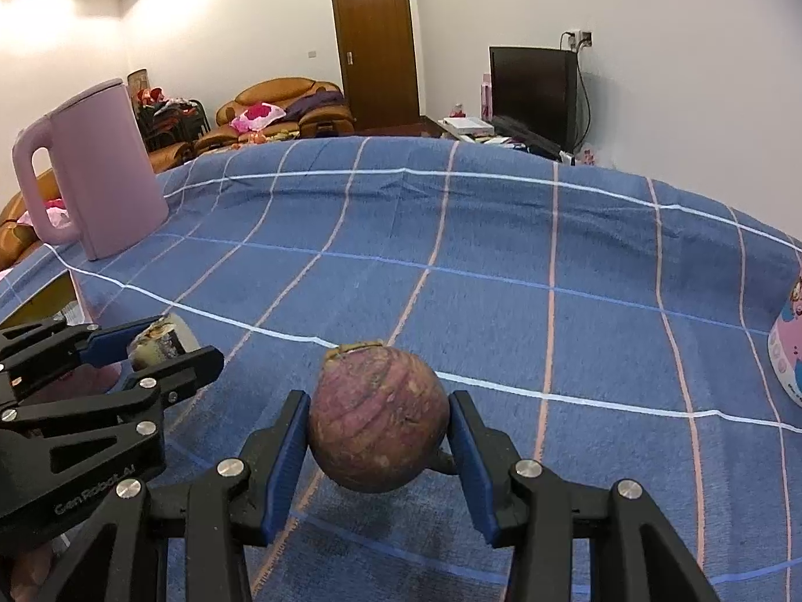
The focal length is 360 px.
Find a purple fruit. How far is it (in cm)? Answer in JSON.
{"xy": [379, 406], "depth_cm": 9.6}
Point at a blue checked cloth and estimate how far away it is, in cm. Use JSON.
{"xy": [602, 312], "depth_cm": 19.8}
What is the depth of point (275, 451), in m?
0.083
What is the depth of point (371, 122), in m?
3.926
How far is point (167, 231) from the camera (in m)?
0.375
